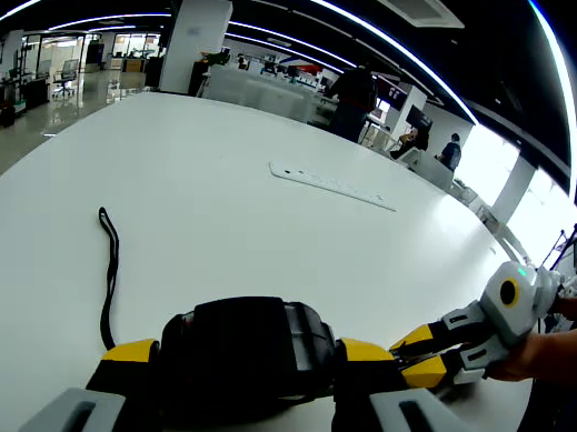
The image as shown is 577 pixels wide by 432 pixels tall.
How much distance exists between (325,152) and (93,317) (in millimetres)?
643

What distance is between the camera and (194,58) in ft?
12.12

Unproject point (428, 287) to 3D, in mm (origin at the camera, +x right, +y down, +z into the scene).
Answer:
(219, 102, 301)

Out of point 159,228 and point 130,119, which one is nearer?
point 159,228

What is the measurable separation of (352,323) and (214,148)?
361 millimetres

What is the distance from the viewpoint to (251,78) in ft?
2.83

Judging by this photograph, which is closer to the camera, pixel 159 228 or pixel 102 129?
pixel 159 228

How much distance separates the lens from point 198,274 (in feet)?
0.59

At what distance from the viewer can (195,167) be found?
1.056 ft

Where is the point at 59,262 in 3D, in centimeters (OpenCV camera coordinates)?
(-18.9, 3.5, 12.1)

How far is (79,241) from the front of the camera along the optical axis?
14.7 centimetres

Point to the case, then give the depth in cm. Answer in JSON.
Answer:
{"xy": [246, 348], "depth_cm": 7.1}

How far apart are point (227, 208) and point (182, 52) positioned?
508.8cm

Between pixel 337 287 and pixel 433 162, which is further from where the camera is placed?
pixel 433 162

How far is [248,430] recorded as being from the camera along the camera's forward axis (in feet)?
0.32

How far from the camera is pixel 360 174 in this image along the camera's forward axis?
0.60 metres

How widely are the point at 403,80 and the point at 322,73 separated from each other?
236.9 cm

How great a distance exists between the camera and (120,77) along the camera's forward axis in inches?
138.58
